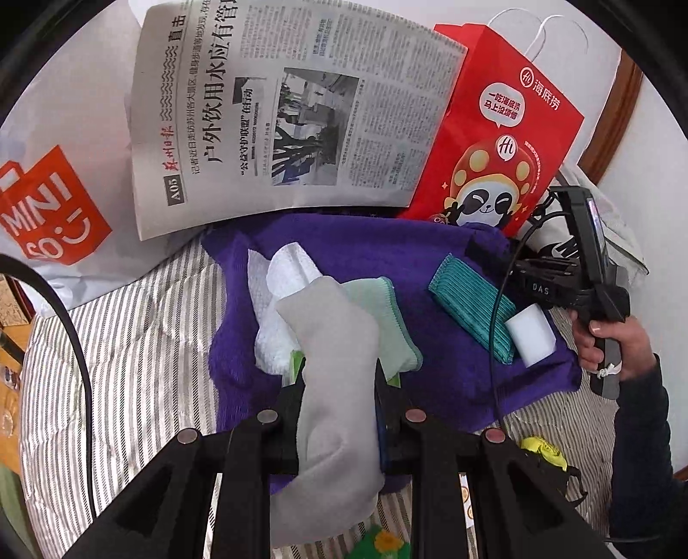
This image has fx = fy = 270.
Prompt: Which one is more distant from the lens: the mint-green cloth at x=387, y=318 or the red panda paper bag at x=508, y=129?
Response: My answer is the red panda paper bag.

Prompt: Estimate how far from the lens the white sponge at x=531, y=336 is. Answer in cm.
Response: It's roughly 19.2 cm from the lens.

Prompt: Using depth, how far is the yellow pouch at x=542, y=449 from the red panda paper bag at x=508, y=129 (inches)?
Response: My estimate is 13.2 in.

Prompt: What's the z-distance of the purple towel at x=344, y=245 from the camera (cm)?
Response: About 25.4 cm from the camera.

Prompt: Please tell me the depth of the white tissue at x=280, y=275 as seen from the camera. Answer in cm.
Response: Maybe 18.8 cm.

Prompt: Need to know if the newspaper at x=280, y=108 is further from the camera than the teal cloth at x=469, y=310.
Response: no

